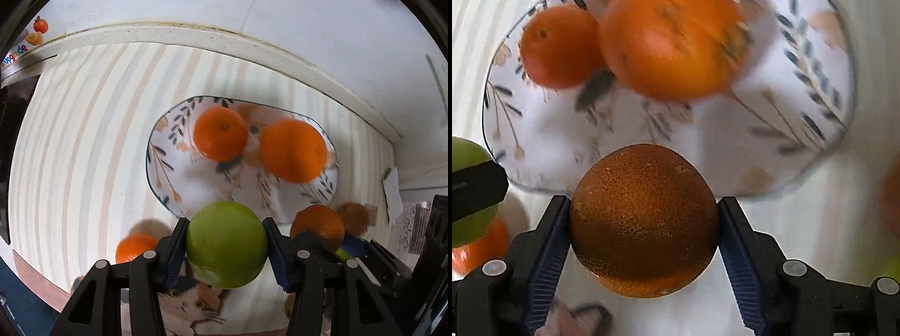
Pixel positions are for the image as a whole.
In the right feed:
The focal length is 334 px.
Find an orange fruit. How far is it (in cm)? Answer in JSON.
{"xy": [477, 251], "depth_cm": 21.9}
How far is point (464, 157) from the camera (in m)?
0.135
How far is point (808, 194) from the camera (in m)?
0.182
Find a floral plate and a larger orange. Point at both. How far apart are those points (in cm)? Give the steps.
Floral plate: pixel (817, 98), depth ≈ 17.7 cm
Larger orange: pixel (673, 33), depth ≈ 15.0 cm
Offset across the image ≈ 9.4 cm
Depth offset = 17.7 − 15.0 = 2.7 cm
Total distance = √(offset across the image² + depth offset²) = √(9.4² + 2.7²) = 9.8 cm
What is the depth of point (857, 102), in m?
0.180
